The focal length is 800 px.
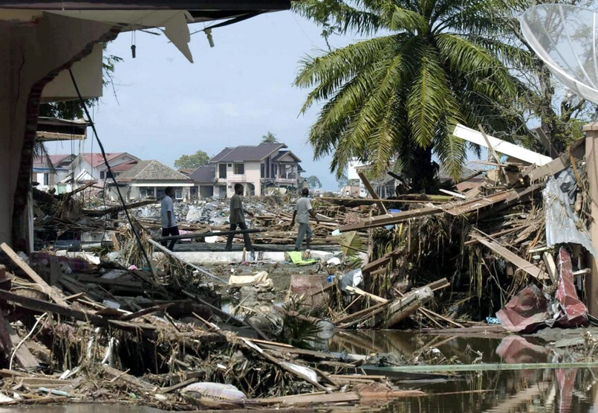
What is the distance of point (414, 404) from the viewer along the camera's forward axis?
27.5 ft

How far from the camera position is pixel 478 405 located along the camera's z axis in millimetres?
8391

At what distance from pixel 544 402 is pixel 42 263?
624 centimetres

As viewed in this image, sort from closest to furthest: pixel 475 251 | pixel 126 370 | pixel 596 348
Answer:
pixel 126 370, pixel 596 348, pixel 475 251

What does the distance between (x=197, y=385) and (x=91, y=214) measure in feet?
53.5

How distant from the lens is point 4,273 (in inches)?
333

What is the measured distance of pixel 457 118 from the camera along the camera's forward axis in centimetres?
2303

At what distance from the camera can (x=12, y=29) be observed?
36.3 feet

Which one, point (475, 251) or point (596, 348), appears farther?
point (475, 251)

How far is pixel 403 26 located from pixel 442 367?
1511 centimetres

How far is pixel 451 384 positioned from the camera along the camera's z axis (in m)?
9.45

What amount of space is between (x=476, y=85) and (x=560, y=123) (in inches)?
107

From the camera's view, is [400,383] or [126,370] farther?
[400,383]

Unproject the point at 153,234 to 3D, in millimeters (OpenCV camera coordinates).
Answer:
(-4073, 790, 22344)

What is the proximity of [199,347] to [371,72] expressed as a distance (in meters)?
16.9

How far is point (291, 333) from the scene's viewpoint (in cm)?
1045

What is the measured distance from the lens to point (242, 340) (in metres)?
8.31

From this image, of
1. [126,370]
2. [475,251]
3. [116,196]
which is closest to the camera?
[126,370]

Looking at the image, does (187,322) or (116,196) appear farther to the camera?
(116,196)

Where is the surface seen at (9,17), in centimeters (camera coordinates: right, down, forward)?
(-323, -211, 891)

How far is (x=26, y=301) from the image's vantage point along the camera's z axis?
820 cm

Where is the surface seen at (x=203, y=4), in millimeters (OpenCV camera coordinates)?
(-1031, -2190, 8656)

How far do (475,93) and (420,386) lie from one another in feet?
52.6
